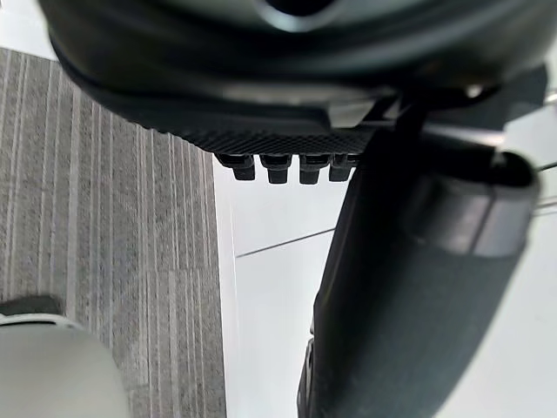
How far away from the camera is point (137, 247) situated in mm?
548

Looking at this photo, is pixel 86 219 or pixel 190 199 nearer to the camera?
pixel 86 219

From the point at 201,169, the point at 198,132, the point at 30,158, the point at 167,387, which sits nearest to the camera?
the point at 198,132

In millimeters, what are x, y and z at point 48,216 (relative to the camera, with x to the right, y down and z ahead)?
(-444, -8, 474)

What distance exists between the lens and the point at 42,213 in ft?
1.539

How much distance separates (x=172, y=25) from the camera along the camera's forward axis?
0.130ft

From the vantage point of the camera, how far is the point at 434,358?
0.154 ft

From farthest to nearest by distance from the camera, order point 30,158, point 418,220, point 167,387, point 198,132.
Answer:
point 167,387 > point 30,158 > point 198,132 > point 418,220

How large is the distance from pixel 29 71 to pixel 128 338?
554mm

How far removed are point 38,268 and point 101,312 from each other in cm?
12.9

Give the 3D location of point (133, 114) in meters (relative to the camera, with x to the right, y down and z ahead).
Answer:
(-0.034, -0.023, 0.057)

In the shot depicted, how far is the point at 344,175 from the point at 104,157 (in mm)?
600

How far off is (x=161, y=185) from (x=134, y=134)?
127 millimetres

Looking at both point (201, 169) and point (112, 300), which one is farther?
point (201, 169)

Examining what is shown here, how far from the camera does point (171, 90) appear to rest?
0.159 ft

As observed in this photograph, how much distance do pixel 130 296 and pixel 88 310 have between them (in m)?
0.069

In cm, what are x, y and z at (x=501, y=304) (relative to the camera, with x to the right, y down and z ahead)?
(15.1, 5.9, 18.2)

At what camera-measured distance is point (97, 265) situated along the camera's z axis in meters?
0.503

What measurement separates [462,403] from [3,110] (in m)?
0.788

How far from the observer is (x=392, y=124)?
53 mm

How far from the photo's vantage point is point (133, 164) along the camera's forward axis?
57.3 cm

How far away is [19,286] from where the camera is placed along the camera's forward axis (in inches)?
17.06

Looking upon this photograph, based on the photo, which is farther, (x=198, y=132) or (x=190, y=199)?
(x=190, y=199)
